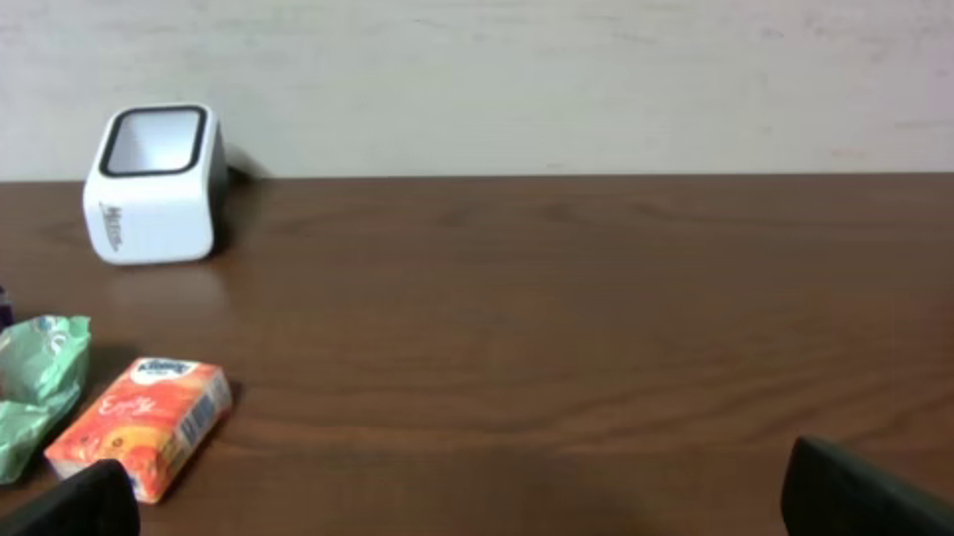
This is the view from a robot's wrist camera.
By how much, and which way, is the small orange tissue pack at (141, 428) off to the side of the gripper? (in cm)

left by 14.1 centimeters

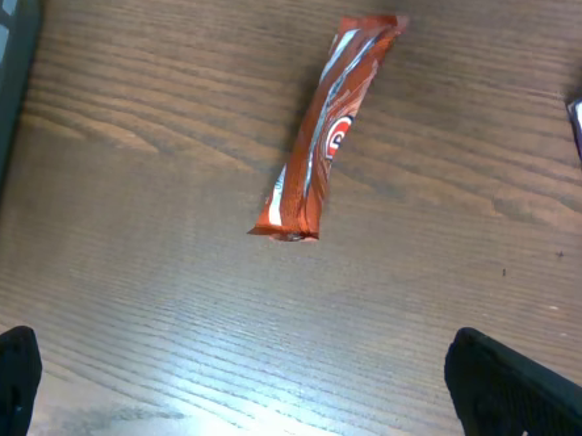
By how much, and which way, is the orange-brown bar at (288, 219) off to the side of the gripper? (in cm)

right by 3.0 centimeters

